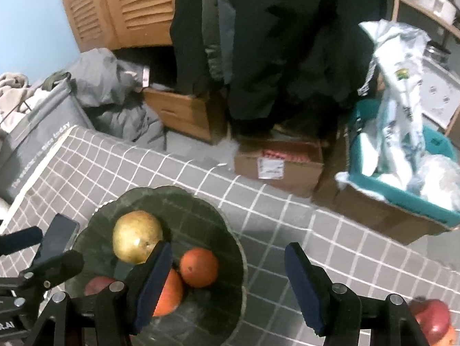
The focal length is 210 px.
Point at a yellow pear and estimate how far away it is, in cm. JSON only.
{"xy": [137, 231], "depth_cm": 22.2}
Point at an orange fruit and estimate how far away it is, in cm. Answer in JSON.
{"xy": [198, 265], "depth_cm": 21.6}
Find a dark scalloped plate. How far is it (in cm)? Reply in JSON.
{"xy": [180, 343], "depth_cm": 20.2}
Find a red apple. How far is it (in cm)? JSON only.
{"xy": [99, 282], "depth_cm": 19.7}
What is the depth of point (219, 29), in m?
0.339
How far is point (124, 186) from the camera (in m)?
0.328
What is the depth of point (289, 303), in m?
0.204
